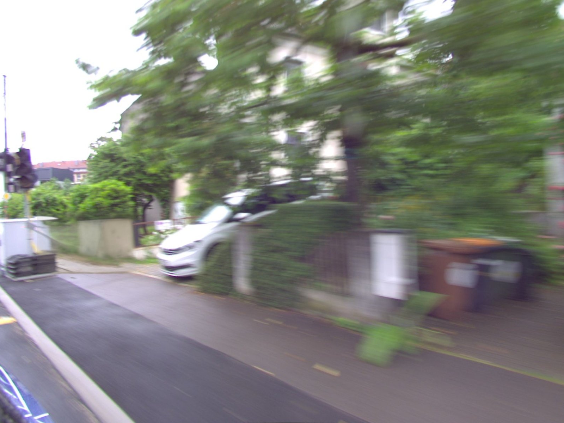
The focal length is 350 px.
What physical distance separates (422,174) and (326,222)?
554 cm

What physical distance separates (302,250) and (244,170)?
98.7 inches

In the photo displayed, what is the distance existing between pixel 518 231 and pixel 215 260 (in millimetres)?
5538

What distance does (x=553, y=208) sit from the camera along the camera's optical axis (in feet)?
24.0

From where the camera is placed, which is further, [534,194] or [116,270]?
[116,270]

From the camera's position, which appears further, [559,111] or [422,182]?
[422,182]

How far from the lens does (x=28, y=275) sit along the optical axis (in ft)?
26.6

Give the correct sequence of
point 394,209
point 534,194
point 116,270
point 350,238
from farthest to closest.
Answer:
point 116,270, point 534,194, point 394,209, point 350,238

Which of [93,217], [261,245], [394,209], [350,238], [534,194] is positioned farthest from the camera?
[93,217]

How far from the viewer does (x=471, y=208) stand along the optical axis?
672 centimetres

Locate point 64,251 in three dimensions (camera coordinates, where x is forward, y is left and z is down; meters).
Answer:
(13.11, 7.96, 1.43)

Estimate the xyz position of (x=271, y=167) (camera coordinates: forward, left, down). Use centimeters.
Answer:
(1393, 39, -168)

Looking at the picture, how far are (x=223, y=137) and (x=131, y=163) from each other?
49.0 ft

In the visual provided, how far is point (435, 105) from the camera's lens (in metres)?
2.82

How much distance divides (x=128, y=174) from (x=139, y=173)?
1.79 feet

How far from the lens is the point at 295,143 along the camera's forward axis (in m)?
4.05

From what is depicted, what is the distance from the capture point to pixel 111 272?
9.19 meters

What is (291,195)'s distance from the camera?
651cm

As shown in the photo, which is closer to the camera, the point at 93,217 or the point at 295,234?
the point at 295,234

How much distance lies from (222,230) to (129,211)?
6.12 m

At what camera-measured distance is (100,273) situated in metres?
8.93

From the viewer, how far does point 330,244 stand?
13.6 ft

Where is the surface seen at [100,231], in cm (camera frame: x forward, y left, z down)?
(1091, 554, 60)
